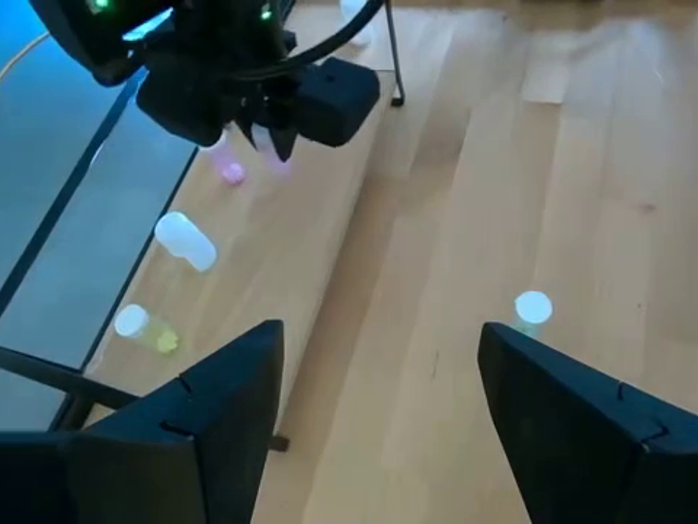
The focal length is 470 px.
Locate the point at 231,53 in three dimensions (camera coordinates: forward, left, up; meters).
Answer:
(0.293, 0.073, 0.131)

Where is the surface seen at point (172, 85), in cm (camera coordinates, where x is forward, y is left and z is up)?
(28.8, 10.9, 10.9)

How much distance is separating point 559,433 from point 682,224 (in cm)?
44.9

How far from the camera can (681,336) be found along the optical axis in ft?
1.272

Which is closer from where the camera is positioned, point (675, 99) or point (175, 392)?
point (175, 392)

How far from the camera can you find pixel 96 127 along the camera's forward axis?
1976 mm

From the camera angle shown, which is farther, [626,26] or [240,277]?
[626,26]

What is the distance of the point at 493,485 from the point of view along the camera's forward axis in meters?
0.367

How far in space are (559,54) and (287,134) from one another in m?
0.369

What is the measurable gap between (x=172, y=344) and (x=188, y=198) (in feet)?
0.523

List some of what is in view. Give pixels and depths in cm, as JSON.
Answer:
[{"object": "yellowish bottle", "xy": [144, 328], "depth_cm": 37.6}, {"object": "tabletop", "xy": [627, 175], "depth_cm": 46.1}, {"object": "white bottle", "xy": [186, 240], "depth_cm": 41.5}]

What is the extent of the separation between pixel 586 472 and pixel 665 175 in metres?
0.483

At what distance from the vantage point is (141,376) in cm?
41.6

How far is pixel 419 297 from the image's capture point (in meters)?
0.448

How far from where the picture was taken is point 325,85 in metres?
0.311

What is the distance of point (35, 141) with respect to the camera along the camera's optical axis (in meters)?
2.019

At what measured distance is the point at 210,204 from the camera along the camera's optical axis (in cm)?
48.5
